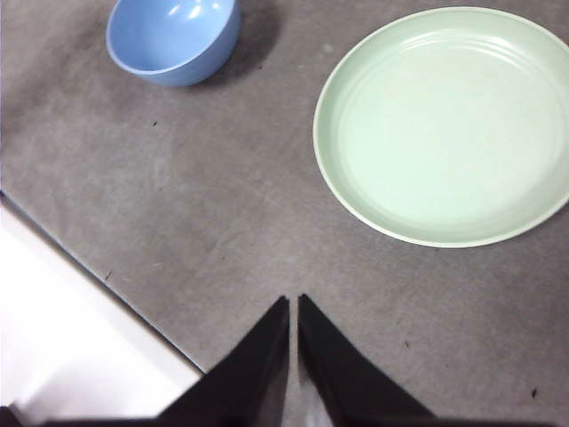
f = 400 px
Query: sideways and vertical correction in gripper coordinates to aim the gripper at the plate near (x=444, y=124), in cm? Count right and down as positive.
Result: 12.3, -2.0
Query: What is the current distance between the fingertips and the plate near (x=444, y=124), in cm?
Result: 25.6
